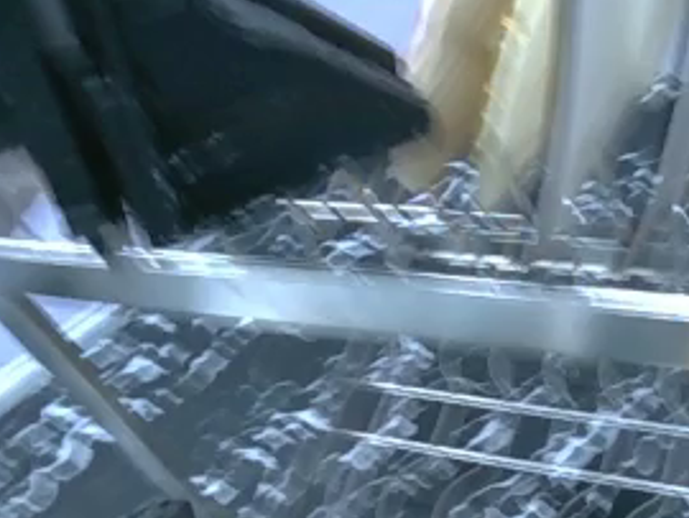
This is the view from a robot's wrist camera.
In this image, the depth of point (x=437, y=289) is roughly 29 cm.
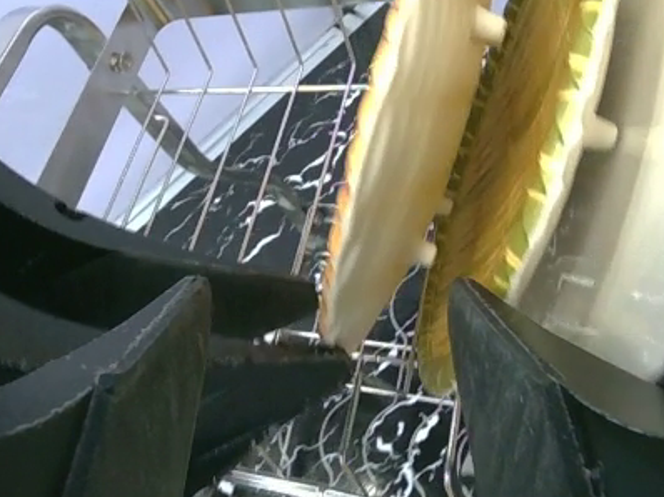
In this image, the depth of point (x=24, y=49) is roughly 31 cm.
